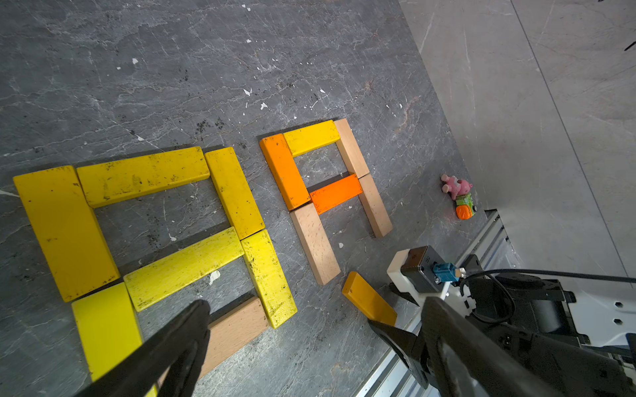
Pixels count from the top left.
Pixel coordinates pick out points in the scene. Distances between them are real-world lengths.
point-to-point distance the point at (101, 281)–the point at (326, 135) - 11 inches
real distance the point at (473, 32) to the point at (85, 24) - 29 inches
lens-to-point at (85, 24) distance - 8 inches
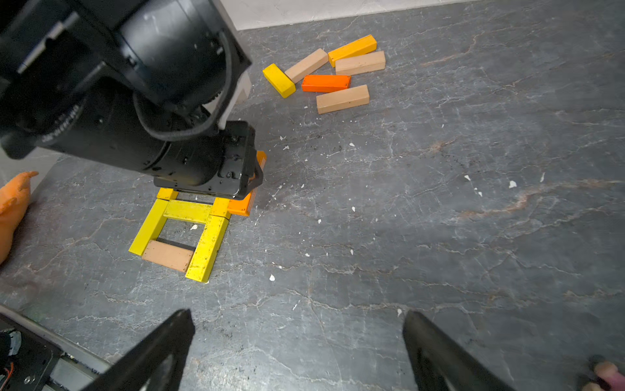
point-to-point distance the point at (347, 110)–the point at (550, 267) - 13 inches
real distance the point at (57, 293) to the point at (348, 57) - 26 inches
lens-to-point at (509, 176) distance - 11 inches
